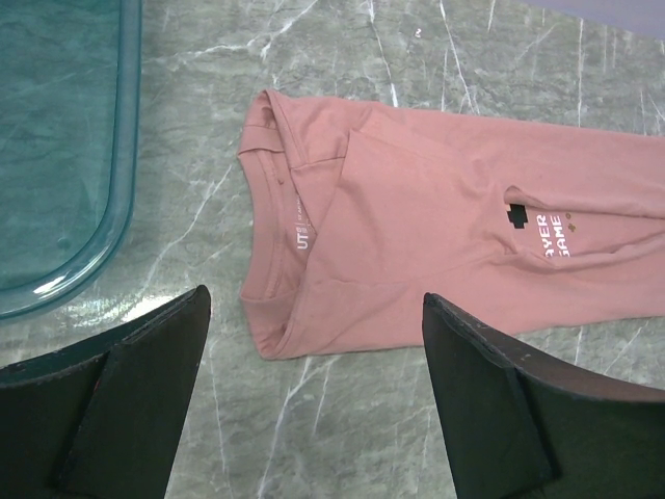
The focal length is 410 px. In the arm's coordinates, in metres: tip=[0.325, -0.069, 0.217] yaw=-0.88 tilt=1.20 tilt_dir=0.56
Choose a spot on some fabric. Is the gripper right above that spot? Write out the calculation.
Fabric: at (381, 202)
Spot straight below the gripper: (248, 343)
Error right in the image ≈ 0.115 m
Error up in the image ≈ 0.136 m
Image right, in the arm's axes = (cos(yaw), sin(yaw)) = (cos(-0.88), sin(-0.88)) = (0.637, -0.771)
Image up, in the arm's axes = (-sin(yaw), cos(yaw)) = (0.771, 0.637)
Move = error right × image right + error up × image up = 0.115 × (0.637, -0.771) + 0.136 × (0.771, 0.637) = (0.178, -0.002) m
New position = tip + move = (0.325, -0.069) + (0.178, -0.002) = (0.503, -0.071) m
Length of the move = √(0.178² + (-0.002)²) = 0.178 m
Lined up (within 0.02 m)? 0.178 ≥ 0.02, so no
